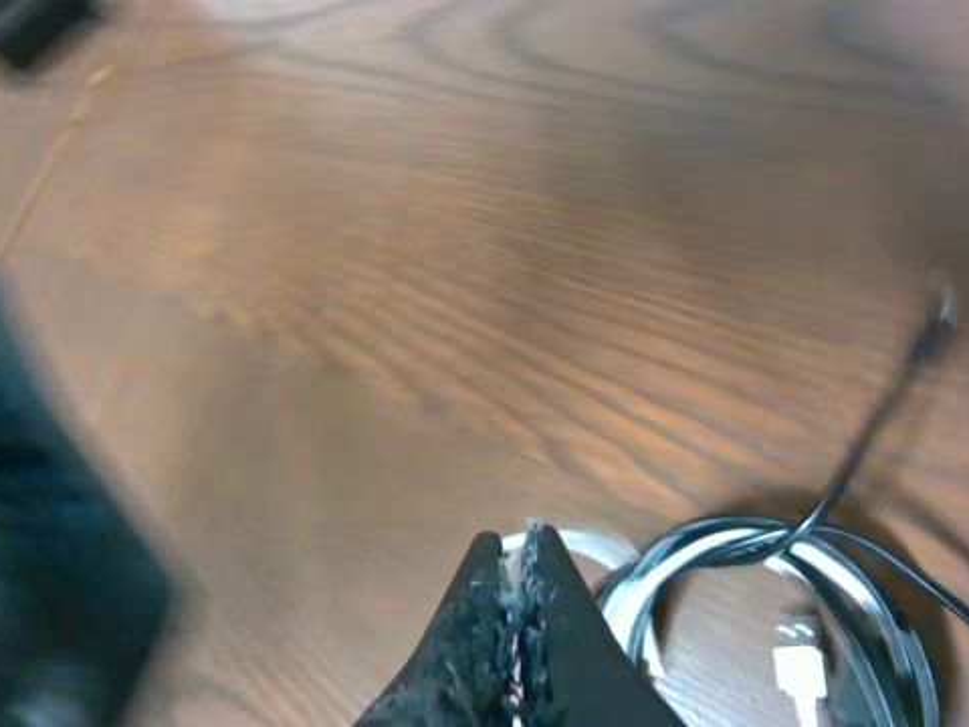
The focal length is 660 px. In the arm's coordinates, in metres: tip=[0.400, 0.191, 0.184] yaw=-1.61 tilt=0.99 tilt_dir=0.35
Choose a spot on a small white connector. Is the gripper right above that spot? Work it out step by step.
Small white connector: pixel (798, 655)
Spot straight below the gripper: (749, 654)
Offset right in the picture: about 0.017 m
Offset up in the picture: about -0.001 m
Picture right, in the arm's axes = (cos(yaw), sin(yaw)) = (cos(-1.61), sin(-1.61)) = (-0.039, -0.999)
Picture up, in the arm's axes = (-sin(yaw), cos(yaw)) = (0.999, -0.039)
Move = offset right * picture right + offset up * picture up = 0.017 * (-0.039, -0.999) + (-0.001) * (0.999, -0.039) = (-0.002, -0.017) m
Goal = tip + move = (0.400, 0.191) + (-0.002, -0.017) = (0.398, 0.174) m
Length of the move = sqrt((-0.002)^2 + (-0.017)^2) = 0.017 m
Lined up (within 0.02 m)? 0.017 < 0.02, so yes
